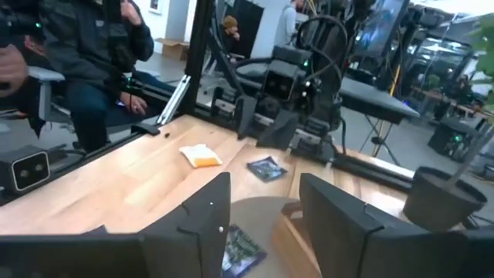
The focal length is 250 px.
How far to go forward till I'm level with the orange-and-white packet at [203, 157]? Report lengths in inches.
about 14.9 inches

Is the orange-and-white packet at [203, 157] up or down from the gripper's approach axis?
down

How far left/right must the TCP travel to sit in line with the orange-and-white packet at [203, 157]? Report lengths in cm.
9.7 centimeters to the left

